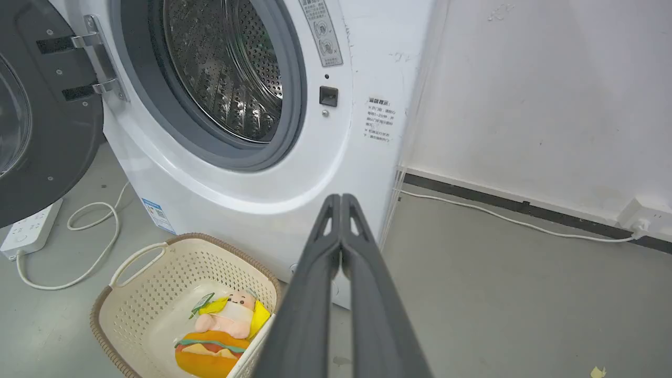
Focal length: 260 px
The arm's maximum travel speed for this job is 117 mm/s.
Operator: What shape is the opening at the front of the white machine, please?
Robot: Round, like a circle.
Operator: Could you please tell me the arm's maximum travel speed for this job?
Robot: 117 mm/s
Operator: Give me the range from the camera to pixel (171,82). Give it in centimetres. Tell me briefly.
Robot: Roughly 47.8 cm.
Operator: Using depth, how far is the plush near (226,331) from the basket near (132,294)? Give it in centimetres. Tell me briefly.
Robot: I get 20.3 cm.
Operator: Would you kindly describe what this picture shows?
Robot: A gripper points towards a white front-loading washing machine with its door open, beside a cream basket holding colourful soft toys on a grey floor, with a power strip and a cable plugged in by the wall.
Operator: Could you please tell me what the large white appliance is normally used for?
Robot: It is normally used for washing clothes and other laundry.
